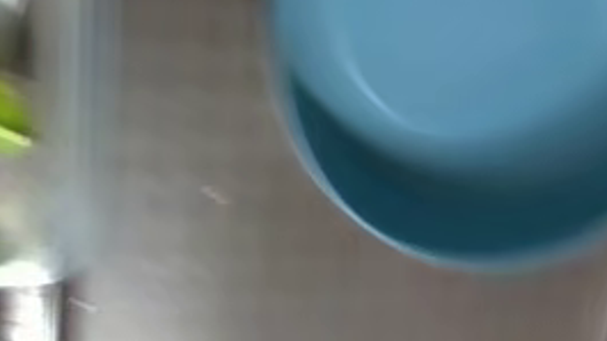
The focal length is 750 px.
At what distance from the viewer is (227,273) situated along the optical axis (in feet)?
1.045

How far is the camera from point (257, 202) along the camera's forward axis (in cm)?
31.4

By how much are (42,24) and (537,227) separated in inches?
8.38

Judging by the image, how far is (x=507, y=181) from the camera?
334 mm

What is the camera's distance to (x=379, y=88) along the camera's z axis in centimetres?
31.6

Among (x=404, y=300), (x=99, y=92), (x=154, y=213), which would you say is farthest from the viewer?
(x=404, y=300)

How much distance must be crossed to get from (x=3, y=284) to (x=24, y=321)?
0.061 feet

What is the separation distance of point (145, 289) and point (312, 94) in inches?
4.18

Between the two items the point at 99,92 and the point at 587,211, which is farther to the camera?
the point at 587,211

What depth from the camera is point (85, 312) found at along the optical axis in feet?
0.989

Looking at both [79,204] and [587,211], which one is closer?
[79,204]

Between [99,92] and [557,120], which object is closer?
[99,92]

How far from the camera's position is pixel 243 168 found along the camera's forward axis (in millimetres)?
307

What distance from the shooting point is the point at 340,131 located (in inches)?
11.93

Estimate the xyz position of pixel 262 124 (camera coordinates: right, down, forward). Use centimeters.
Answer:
(-1.8, -1.9, 30.4)

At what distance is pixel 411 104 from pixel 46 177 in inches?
6.05

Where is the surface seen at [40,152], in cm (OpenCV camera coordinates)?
(-10.1, -0.7, 27.6)

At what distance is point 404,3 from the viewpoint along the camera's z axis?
0.309 meters

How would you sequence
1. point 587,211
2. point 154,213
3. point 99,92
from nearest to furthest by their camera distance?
point 99,92 < point 154,213 < point 587,211

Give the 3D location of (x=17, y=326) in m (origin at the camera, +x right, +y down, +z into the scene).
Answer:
(-0.116, 0.063, 0.294)

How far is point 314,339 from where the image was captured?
0.344 m

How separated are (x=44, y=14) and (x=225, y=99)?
0.077 m

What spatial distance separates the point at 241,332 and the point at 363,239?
6.8 cm
